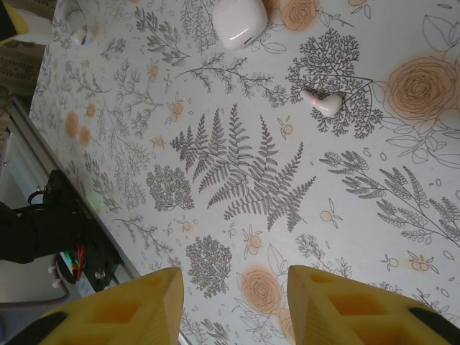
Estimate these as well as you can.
Suppose a hand presses on the camera-view right side of the small white earbud at (x=329, y=106) and shoves it sideways; will the small white earbud at (x=329, y=106) go toward the gripper or away from the gripper?
toward the gripper
For someone facing the lens head-on, which arm, right or left, would have to reach across their body to touch the small white earbud at (x=329, y=106)?
right
